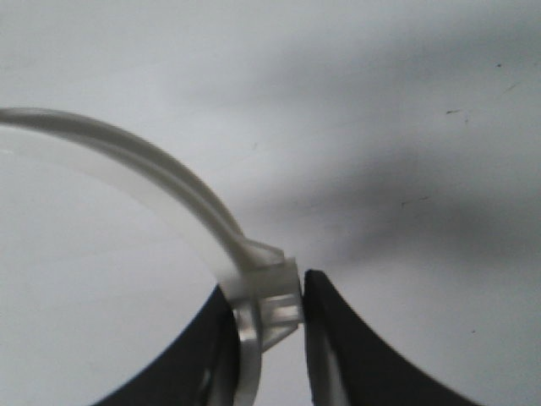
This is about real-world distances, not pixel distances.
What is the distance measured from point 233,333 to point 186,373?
0.049 feet

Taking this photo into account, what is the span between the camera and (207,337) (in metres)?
0.082

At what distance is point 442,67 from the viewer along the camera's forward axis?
0.223 m

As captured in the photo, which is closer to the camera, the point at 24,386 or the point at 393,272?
the point at 393,272

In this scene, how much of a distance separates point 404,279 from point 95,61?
21.8cm

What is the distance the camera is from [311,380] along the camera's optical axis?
0.090 meters

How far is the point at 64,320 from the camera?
27.4 cm

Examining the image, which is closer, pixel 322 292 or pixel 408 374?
pixel 408 374

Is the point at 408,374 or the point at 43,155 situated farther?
the point at 43,155

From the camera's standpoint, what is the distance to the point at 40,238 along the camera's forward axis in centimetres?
26.2

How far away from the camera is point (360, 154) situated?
9.30 inches

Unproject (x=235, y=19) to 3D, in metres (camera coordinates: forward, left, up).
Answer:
(0.224, 0.017, 0.093)

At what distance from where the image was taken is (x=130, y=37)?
0.755ft

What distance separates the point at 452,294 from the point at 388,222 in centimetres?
6.0

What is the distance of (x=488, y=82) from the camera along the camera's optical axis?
0.223 meters

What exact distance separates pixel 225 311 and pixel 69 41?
0.673 ft

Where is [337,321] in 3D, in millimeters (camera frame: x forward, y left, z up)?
(86, -14, -27)

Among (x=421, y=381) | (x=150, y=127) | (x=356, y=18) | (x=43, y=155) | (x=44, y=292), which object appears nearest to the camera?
(x=421, y=381)

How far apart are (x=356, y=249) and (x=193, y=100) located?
5.07 inches

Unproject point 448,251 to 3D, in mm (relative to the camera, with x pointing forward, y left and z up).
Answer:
(245, -106, -34)

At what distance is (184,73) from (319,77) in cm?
7.5

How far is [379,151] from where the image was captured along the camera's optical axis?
0.772 ft

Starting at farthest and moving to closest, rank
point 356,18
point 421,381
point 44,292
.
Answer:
point 44,292
point 356,18
point 421,381
